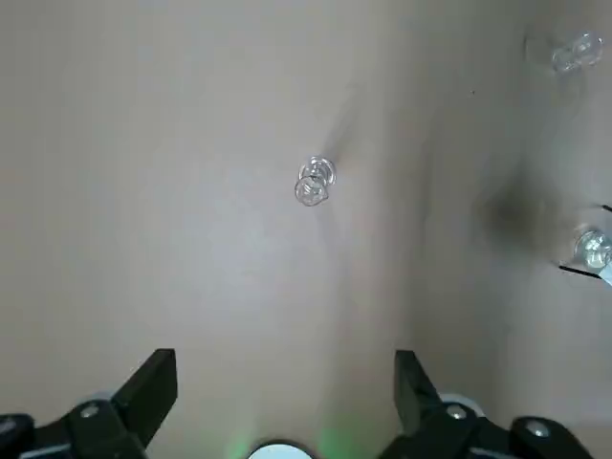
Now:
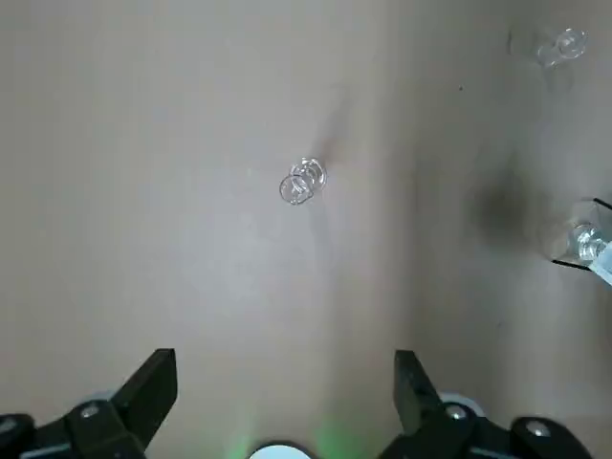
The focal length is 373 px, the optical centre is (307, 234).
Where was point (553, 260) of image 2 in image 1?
[560, 266]
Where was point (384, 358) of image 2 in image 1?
[385, 358]
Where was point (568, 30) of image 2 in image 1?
[586, 35]
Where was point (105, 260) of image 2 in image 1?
[109, 256]
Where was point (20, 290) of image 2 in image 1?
[21, 283]
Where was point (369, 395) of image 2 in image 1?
[371, 396]
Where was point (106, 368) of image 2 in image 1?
[107, 364]
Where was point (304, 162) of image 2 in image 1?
[314, 161]
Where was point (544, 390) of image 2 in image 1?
[546, 395]
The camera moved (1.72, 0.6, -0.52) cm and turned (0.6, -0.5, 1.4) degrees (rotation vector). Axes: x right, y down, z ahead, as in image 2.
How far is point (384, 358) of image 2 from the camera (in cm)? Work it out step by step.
Match in image 1: (385, 358)
Lens distortion: small
Without the rotation = (385, 358) rotated by (-0.6, 0.5, -1.4) degrees = (392, 361)
Disparity in x = 392 - 384 = 8 px, too small to triangulate
Depth ≈ 66.1 cm
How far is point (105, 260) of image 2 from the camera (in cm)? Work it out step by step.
Match in image 1: (109, 256)
Lens distortion: small
Without the rotation = (109, 256) rotated by (-0.6, 0.5, -1.4) degrees = (114, 265)
Disparity in x = 114 - 105 = 9 px, too small to triangulate
Depth ≈ 64.5 cm
